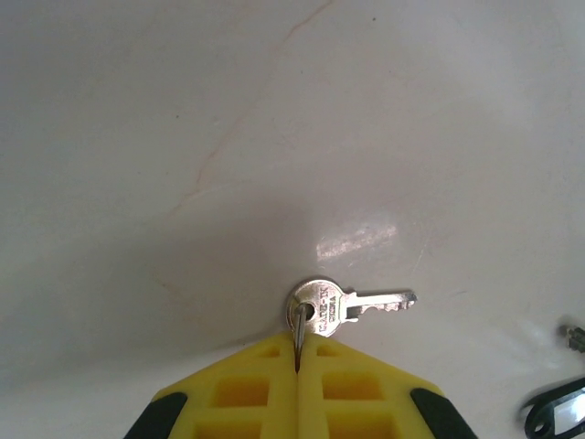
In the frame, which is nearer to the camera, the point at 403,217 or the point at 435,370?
the point at 403,217

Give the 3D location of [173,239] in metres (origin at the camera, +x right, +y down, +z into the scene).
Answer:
(-0.029, 0.005, 0.085)

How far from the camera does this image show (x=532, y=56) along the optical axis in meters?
0.089

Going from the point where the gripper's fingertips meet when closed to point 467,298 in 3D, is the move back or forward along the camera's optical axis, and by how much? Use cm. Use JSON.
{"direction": "forward", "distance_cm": 1.8}

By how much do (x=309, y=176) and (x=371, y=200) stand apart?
1.8 cm

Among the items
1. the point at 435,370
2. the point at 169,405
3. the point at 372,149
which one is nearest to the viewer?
the point at 169,405

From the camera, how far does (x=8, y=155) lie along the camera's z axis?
7.2 cm

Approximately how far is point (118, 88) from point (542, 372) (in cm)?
16.2

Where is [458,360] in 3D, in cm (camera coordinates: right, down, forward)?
(5.5, 4.7, 11.9)

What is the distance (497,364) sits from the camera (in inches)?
4.88

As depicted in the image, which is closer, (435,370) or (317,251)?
(317,251)

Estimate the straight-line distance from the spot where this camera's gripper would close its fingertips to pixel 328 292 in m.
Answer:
0.018

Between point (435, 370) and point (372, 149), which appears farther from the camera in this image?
point (435, 370)

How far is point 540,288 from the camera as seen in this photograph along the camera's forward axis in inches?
4.58

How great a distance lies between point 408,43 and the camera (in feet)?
0.268

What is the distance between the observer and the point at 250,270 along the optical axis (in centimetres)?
9.2

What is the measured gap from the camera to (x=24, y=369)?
8.8 centimetres

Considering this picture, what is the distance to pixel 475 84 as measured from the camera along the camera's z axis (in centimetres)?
8.9

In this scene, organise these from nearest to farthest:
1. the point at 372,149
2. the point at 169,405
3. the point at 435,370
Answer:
the point at 169,405
the point at 372,149
the point at 435,370

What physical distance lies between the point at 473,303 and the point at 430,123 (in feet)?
0.196

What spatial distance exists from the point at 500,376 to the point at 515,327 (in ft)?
0.066

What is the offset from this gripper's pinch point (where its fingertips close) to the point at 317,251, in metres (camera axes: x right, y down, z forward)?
(0.005, -0.026, 0.001)

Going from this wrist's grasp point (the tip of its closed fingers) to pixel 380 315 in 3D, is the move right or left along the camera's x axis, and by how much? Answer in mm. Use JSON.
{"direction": "right", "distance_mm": 24}

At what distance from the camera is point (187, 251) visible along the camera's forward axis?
8.7cm

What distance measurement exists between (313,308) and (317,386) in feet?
0.108

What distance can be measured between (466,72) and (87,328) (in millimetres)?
113

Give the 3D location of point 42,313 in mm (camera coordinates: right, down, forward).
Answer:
(-60, 22, 85)
